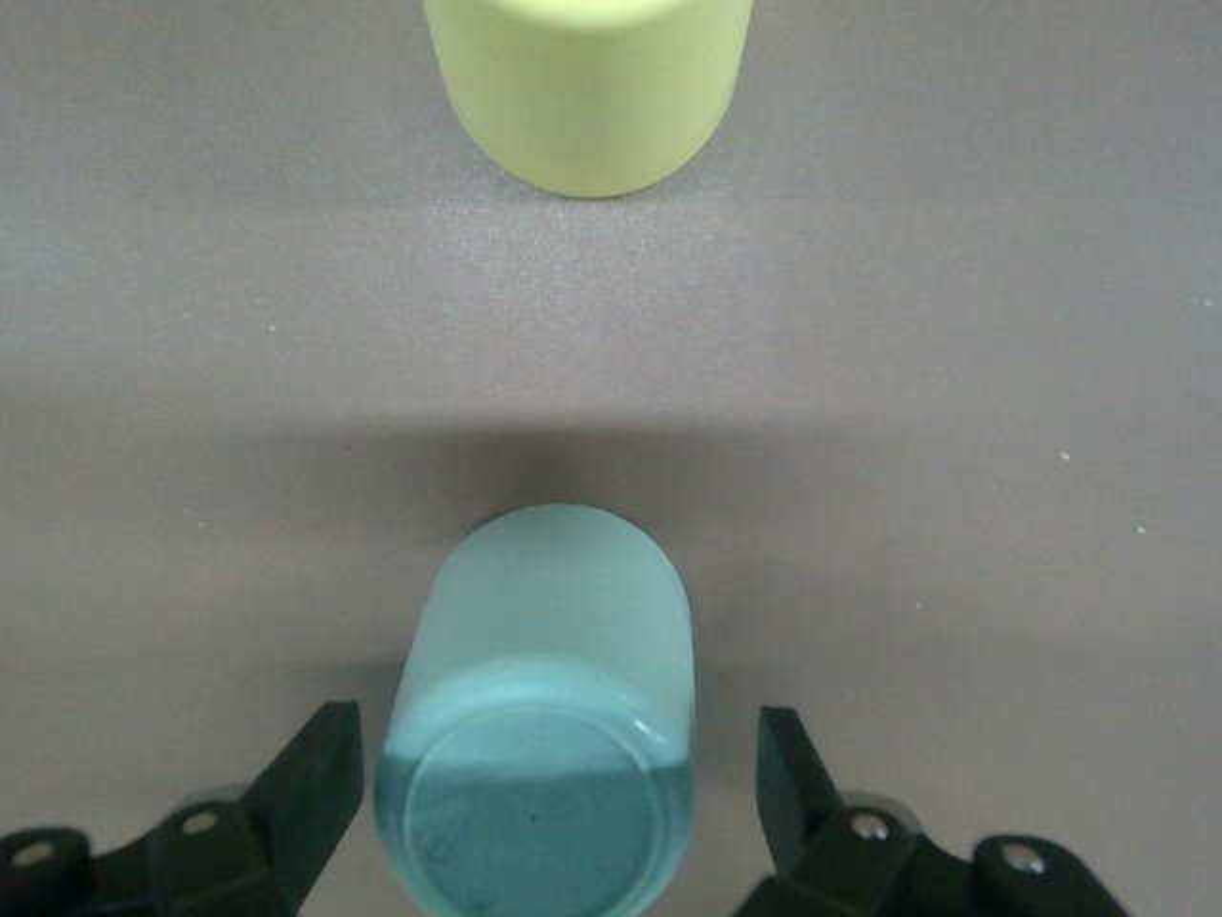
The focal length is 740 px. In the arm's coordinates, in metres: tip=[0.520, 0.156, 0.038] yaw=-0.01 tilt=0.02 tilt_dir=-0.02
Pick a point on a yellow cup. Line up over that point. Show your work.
Yellow cup: at (592, 96)
Spot straight below the gripper: (567, 730)
Offset right in the picture ≈ 0.008 m
Offset up in the picture ≈ 0.127 m
Picture right, in the arm's axes = (cos(yaw), sin(yaw)) = (cos(-0.01), sin(-0.01)) = (1.000, -0.010)
Picture up, in the arm's axes = (-sin(yaw), cos(yaw)) = (0.010, 1.000)
Move = offset right × picture right + offset up × picture up = 0.008 × (1.000, -0.010) + 0.127 × (0.010, 1.000) = (0.009, 0.127) m
Goal = tip + move = (0.520, 0.156) + (0.009, 0.127) = (0.529, 0.283) m
Distance to move = √(0.009² + 0.127²) = 0.127 m
Lined up before moving (within 0.02 m)? 0.127 ≥ 0.02, so no
